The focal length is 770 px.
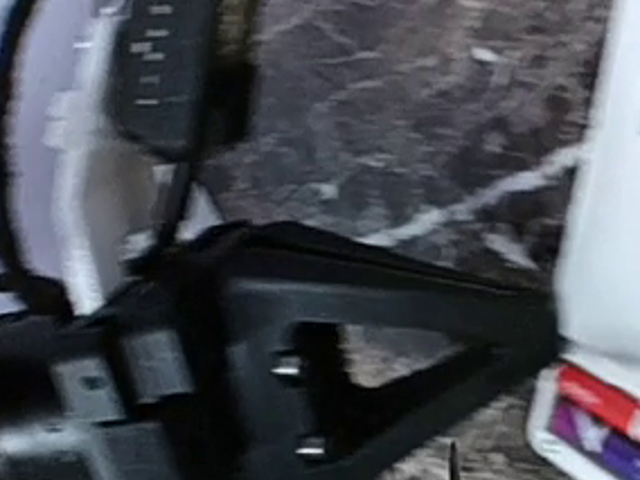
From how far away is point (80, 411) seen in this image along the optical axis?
155 mm

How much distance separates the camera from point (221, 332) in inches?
6.76

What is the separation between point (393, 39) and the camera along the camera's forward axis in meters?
0.254

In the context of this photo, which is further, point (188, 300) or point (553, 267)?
point (553, 267)

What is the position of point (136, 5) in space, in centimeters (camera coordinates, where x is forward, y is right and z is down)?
(16.5, -4.2, -5.2)

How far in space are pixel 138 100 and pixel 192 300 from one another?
0.046 metres

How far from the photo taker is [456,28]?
22.7 centimetres

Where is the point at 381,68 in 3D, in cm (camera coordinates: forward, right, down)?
(26.0, 2.0, -5.8)

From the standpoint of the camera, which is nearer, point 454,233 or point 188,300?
point 188,300

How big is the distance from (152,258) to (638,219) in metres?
0.114

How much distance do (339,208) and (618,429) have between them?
0.149 metres

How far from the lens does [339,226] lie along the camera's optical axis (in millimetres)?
287

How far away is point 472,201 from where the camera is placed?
0.224m

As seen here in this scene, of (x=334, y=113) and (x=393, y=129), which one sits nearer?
(x=393, y=129)

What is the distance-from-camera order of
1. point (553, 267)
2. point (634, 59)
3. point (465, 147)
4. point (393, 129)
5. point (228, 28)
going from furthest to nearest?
point (393, 129), point (465, 147), point (553, 267), point (228, 28), point (634, 59)

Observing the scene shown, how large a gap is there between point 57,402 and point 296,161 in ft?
0.514

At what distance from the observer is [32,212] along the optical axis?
60.5 centimetres

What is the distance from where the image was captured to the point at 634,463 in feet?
0.518

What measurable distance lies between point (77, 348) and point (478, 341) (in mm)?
89

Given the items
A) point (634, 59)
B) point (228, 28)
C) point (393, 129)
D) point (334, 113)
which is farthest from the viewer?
point (334, 113)

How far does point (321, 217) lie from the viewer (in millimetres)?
297

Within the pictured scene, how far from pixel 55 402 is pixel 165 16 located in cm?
9.6

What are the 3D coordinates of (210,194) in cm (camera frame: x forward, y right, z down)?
(38.9, -5.5, -2.3)
